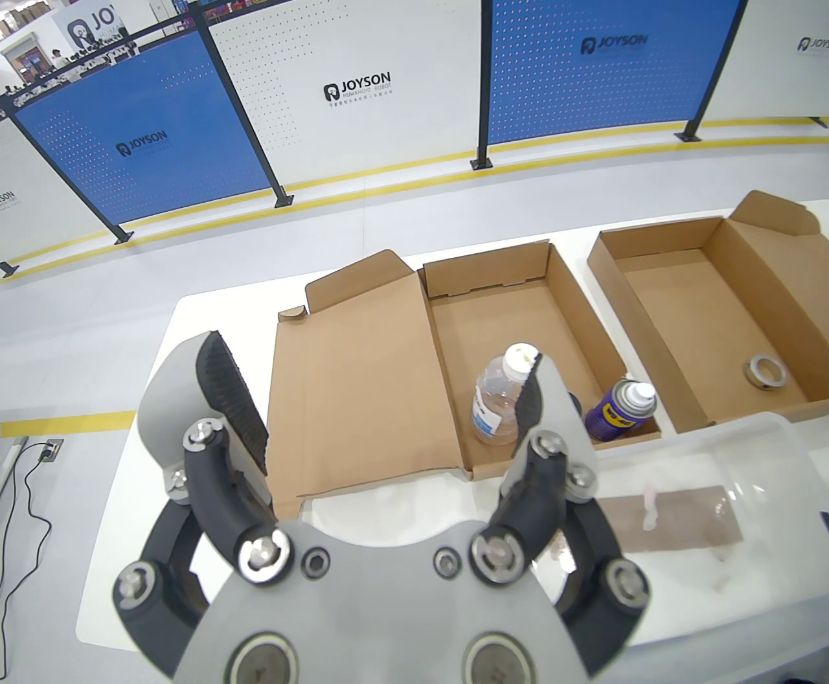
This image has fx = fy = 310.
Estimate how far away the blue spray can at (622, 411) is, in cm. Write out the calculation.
Physical span ~ 4.5 cm
Edge pixels: (605, 395), (638, 427)
Span in pixels = sqrt((638 - 605)**2 + (427 - 395)**2) = 46 px
Depth = focal length * physical span / span in pixels = 310 * 4.5 / 46 = 30.3 cm
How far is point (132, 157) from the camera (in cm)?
201.8
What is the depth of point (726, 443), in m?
0.355
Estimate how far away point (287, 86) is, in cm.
176.3
